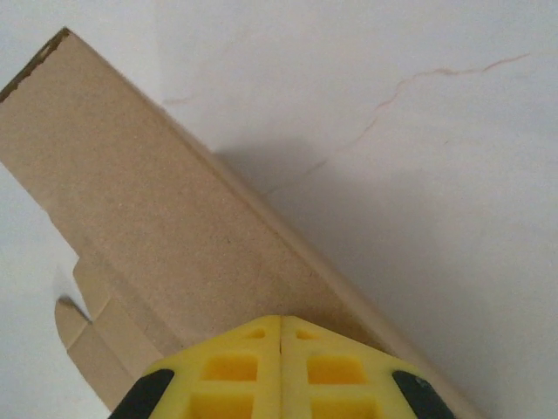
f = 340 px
**Question:** How much distance separates the camera from the paper box at [148, 201]? Report lengths in cm. Round it. Just the number.
**Answer:** 11

**Question:** how far is the paper box at [148, 201] off the gripper centerline, left or right? Report lengths in cm. Round it. Just the number. Use signs: + is right.
**Answer:** -4

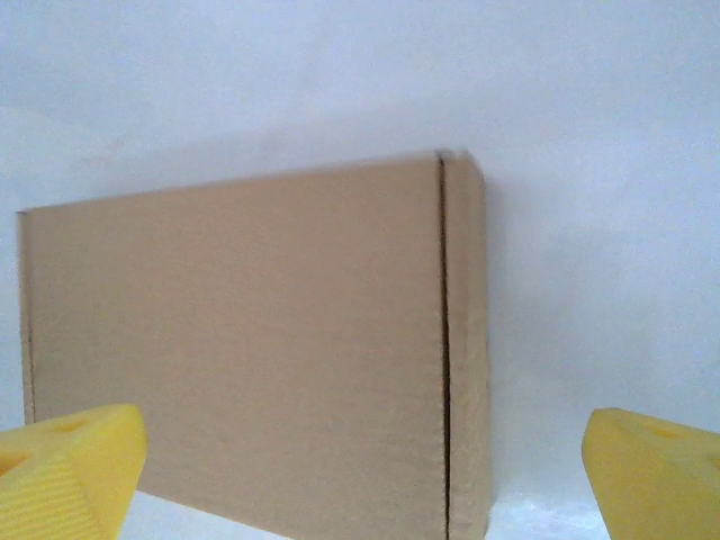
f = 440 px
**Question:** How much distance separates the camera from the box at [237, 350]? Report lengths in cm. Round it. Just the number.
**Answer:** 20

**Question:** how far is the box at [237, 350] off the gripper centerline, left or right? Report lengths in cm. Round it. Just the number. Count right as positive.
**Answer:** -6

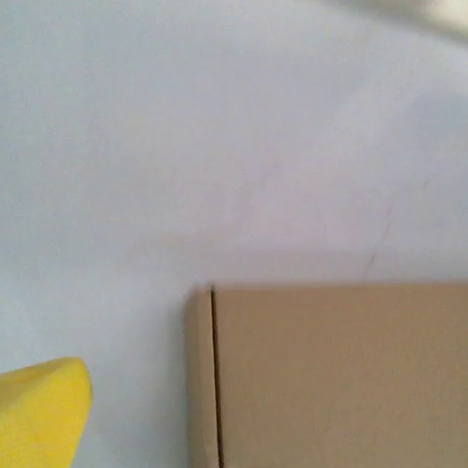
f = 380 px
**Question:** How much distance separates the camera from the box at [372, 370]? Report lengths in cm. Round it. Just the number.
**Answer:** 24

**Question:** how far is the box at [372, 370] off the gripper centerline, left or right? Report lengths in cm. Round it. Just the number. Count right as positive.
**Answer:** 6

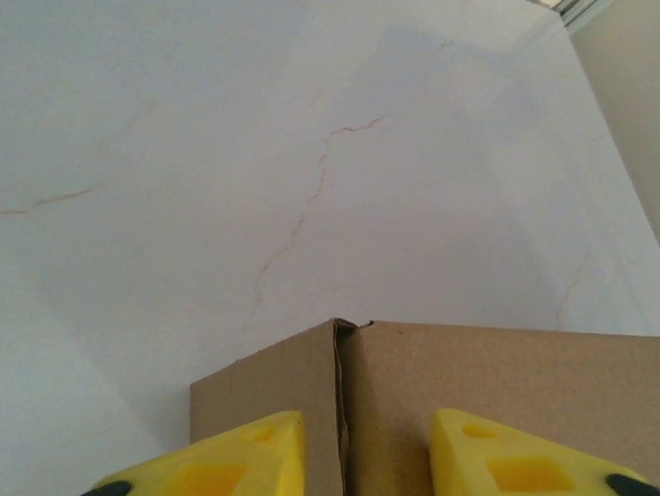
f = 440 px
**Question:** How much distance separates the camera from the box at [538, 376]? Report lengths in cm. Round it. Just the number.
**Answer:** 13

**Question:** how far is the box at [538, 376] off the gripper centerline, left or right? Report lengths in cm. Round it. Just the number. Use signs: + is right.
**Answer:** 5

